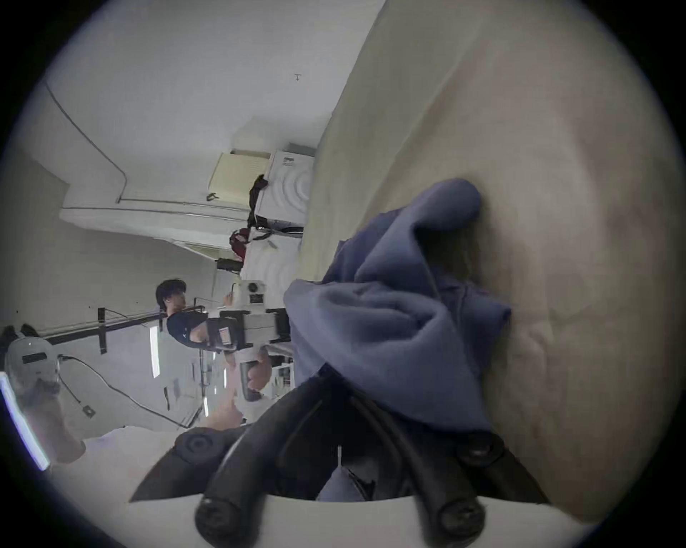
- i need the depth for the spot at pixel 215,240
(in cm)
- 202.9 centimeters
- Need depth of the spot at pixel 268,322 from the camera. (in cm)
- 26.3 centimeters
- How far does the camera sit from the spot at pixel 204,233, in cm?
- 187.0 centimeters
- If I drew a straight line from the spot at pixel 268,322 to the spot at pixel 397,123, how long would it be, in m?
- 0.276 meters
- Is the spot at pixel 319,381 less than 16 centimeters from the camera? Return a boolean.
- True
